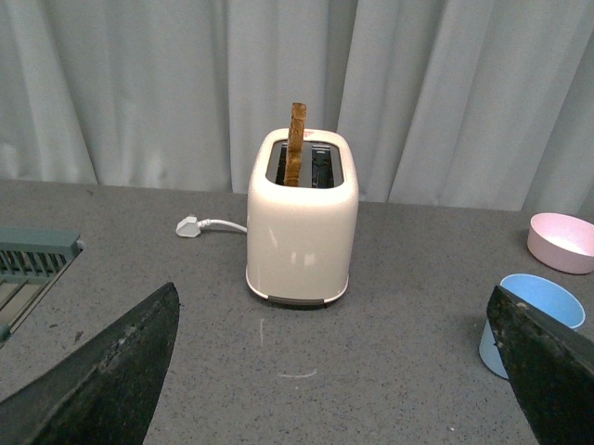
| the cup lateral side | right |
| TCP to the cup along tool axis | 238 mm |
